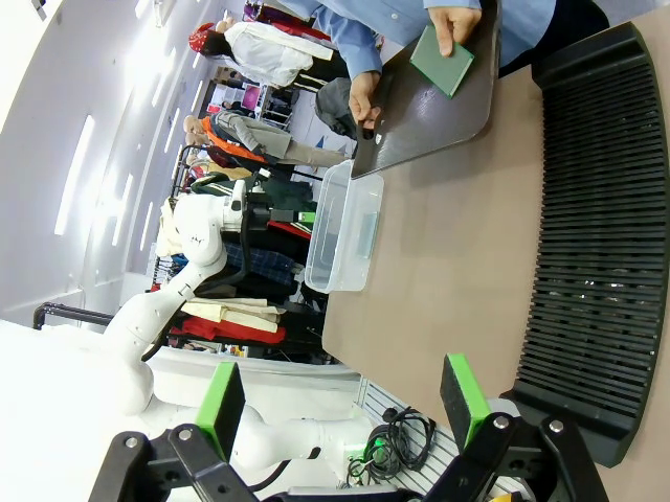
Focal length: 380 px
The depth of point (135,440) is 8.8 cm.
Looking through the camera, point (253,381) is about 196.1 cm away.
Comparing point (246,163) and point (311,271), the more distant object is point (246,163).
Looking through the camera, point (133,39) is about 328.0 cm away.
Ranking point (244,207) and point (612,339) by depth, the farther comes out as point (244,207).
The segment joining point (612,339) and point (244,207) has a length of 75.2 cm.
